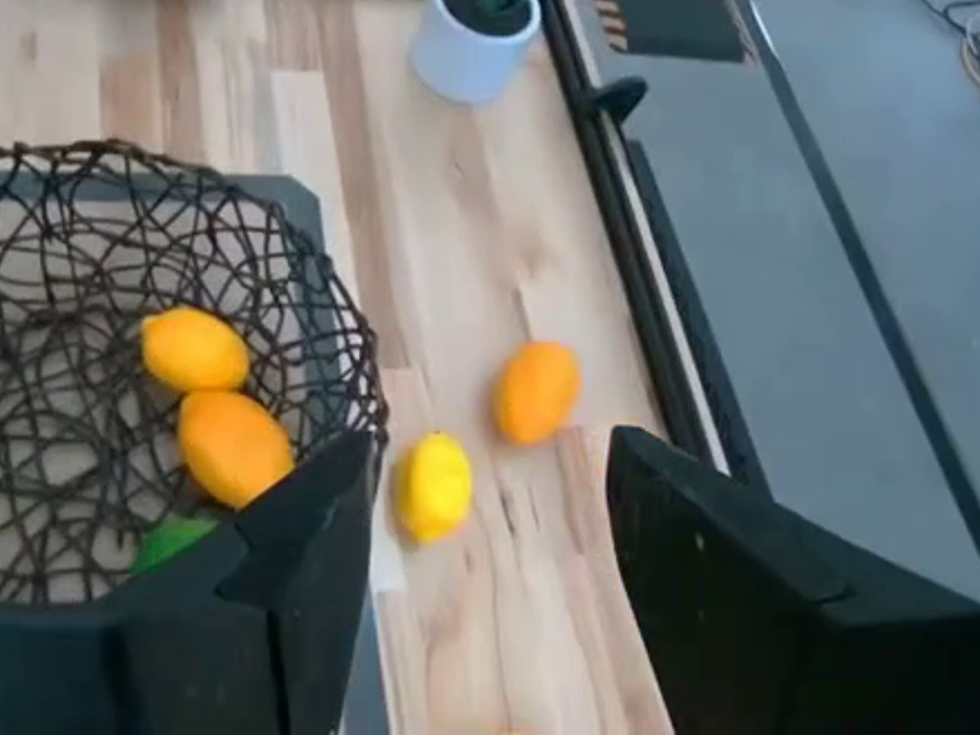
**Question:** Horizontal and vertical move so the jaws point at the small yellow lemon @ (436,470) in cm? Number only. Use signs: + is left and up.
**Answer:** 0.1, -18.4

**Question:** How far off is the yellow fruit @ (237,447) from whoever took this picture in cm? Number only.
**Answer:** 41.3

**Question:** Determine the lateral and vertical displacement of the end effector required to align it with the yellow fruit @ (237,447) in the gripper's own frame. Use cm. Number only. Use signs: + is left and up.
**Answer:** 11.5, -14.7

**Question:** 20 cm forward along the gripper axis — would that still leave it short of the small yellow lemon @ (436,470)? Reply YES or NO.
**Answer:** YES.

